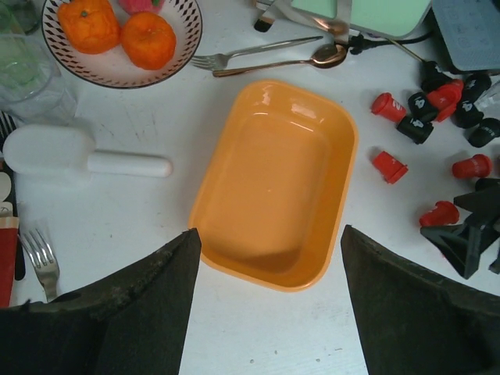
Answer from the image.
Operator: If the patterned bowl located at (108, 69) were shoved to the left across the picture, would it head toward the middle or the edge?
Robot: the edge
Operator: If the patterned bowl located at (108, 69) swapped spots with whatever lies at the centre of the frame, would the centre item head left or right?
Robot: left
